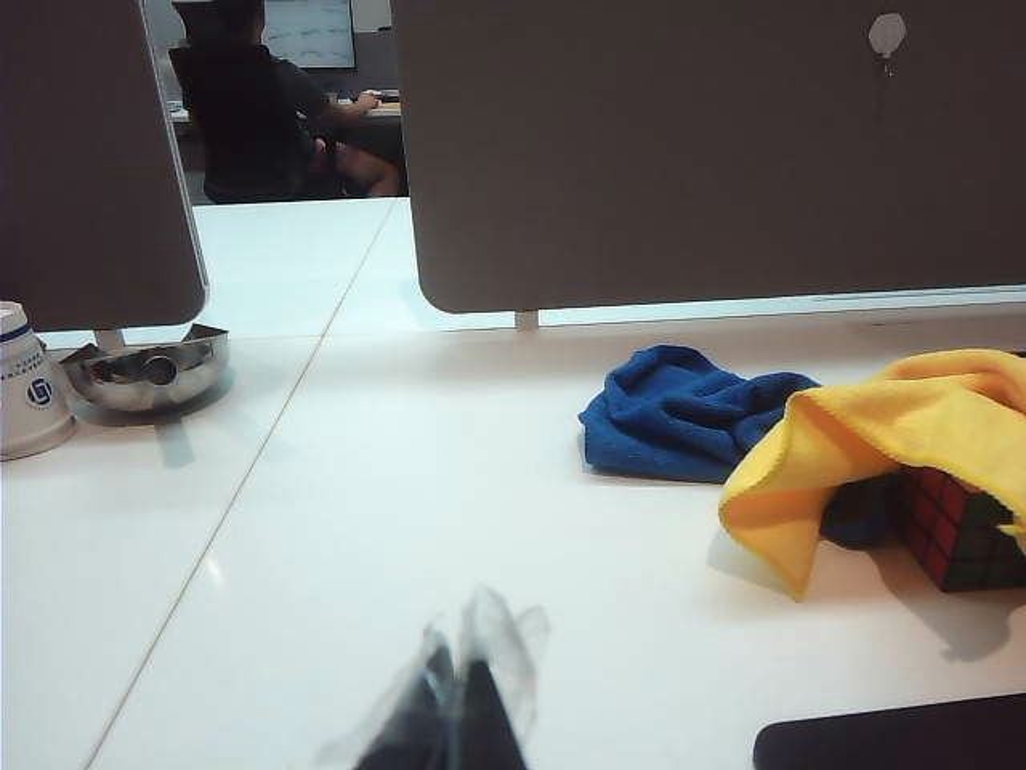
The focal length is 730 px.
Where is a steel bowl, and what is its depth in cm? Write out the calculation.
Position in the image: (140, 377)
Endpoints: (144, 347), (156, 412)
Size in the image = √((156 - 144)² + (412 - 347)²) = 66 px
True size ≈ 4.9 cm
Depth = focal length · true size / size in the image = 730 · 4.9 / 66 = 54.2 cm
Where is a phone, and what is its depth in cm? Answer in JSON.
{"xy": [959, 733], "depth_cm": 27.5}
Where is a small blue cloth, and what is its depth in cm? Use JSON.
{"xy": [678, 417], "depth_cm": 47.1}
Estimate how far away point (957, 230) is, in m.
0.691
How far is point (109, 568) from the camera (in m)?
0.400
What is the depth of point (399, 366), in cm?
64.1
